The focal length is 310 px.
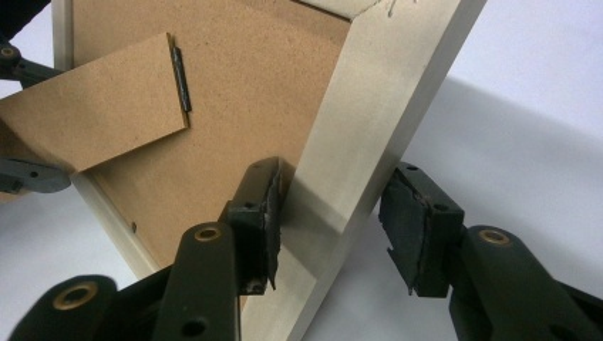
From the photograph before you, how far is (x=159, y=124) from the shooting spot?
0.16 metres

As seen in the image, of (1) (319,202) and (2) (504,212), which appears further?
(2) (504,212)

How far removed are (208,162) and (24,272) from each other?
212 millimetres

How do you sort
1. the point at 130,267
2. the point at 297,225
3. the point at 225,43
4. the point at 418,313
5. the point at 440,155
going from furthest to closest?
the point at 130,267
the point at 440,155
the point at 418,313
the point at 225,43
the point at 297,225

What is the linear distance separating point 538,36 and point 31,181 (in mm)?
303

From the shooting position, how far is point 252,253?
75 millimetres

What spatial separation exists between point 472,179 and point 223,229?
0.15 m

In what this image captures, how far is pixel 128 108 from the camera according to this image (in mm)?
167

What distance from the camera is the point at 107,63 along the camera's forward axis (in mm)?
164

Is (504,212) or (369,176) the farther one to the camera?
(504,212)

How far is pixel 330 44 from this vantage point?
0.09 m

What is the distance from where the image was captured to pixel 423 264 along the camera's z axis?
0.07m

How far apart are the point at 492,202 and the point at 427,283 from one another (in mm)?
112

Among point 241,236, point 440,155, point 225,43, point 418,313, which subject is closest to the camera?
point 241,236

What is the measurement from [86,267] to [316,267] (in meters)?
0.21

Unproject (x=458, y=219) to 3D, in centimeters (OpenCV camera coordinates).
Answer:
(3.6, 1.1, 7.0)

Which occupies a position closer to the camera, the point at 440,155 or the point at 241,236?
the point at 241,236

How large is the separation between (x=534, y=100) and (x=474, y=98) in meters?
0.03

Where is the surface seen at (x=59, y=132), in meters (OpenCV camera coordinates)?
(-0.139, -0.021, 0.176)

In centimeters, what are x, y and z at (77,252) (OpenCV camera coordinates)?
(-17.2, 6.3, 23.6)

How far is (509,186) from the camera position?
0.532 ft

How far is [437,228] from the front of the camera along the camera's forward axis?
0.231 feet

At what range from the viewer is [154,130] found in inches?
6.51
